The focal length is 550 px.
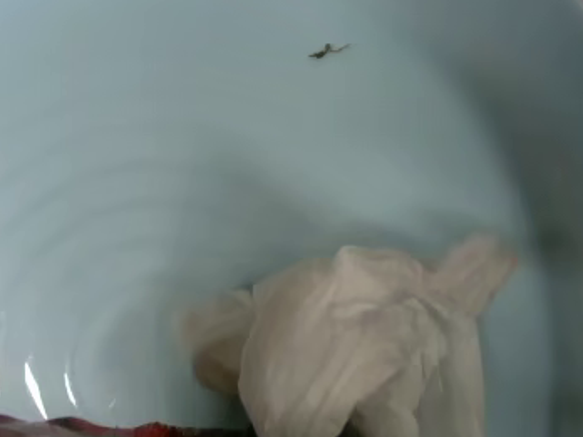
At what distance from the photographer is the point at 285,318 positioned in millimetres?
93

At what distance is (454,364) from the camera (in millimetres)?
97

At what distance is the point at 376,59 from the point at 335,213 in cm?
2.9

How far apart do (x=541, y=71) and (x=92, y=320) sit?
0.089 metres

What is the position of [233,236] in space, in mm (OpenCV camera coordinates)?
(-11, 3, 100)

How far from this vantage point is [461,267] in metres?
0.100

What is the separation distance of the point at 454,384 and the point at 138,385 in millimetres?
58

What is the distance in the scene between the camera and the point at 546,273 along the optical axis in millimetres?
96

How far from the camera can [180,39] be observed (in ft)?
0.329

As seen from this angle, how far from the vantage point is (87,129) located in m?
0.100

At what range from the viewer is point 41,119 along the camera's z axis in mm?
99

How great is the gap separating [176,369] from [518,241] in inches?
2.63

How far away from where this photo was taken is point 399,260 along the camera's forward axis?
0.324 ft

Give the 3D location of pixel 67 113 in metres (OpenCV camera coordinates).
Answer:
(-0.040, -0.019, 0.100)

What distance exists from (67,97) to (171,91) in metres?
0.019

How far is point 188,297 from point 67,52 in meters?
0.049

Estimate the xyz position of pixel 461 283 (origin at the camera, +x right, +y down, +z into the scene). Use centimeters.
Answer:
(3.1, 1.2, 9.9)

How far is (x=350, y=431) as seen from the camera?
9.0cm
